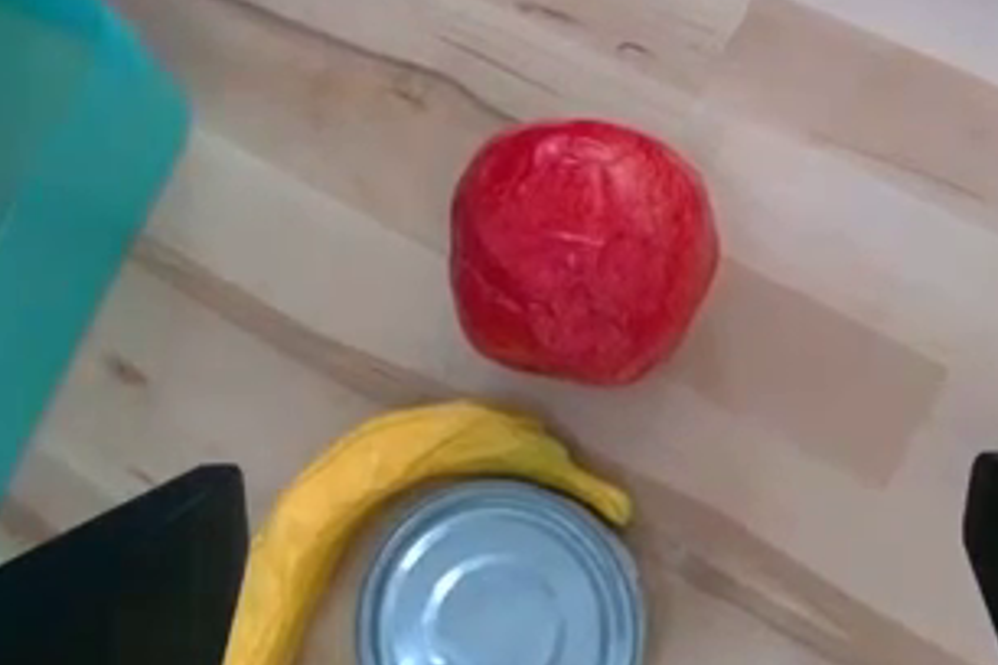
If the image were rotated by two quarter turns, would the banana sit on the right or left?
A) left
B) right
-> B
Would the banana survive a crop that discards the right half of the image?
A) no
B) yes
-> B
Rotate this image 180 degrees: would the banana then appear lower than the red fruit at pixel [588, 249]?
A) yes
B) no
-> B
